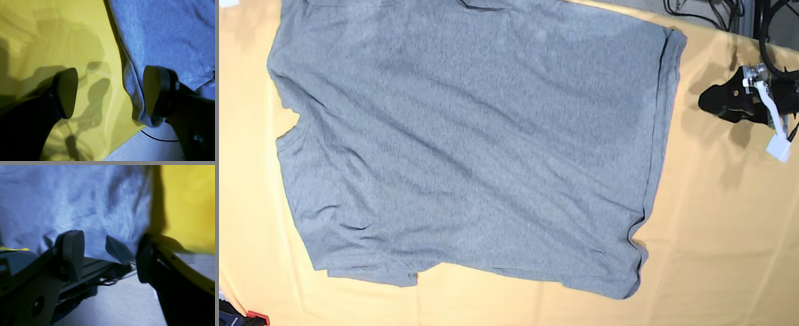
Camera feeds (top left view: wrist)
I'd like the distance from the camera to the surface at (55, 68). Use millimeters. A rough figure will do. -> 133 millimetres
Between the surface at (5, 9) and the surface at (73, 11), how far is it (millimeters)? A rough figure will do. -> 61 millimetres
Compute the depth of the surface at (110, 17) in camera coordinates. Use millimeters. A rough figure will do. -> 160 millimetres
Which sits in front relative to the camera, the surface at (122, 141) or the surface at (13, 54)? -> the surface at (13, 54)
Estimate how far from the lens the surface at (73, 11) is. Use millimeters. A rough figure will do. -> 138 millimetres
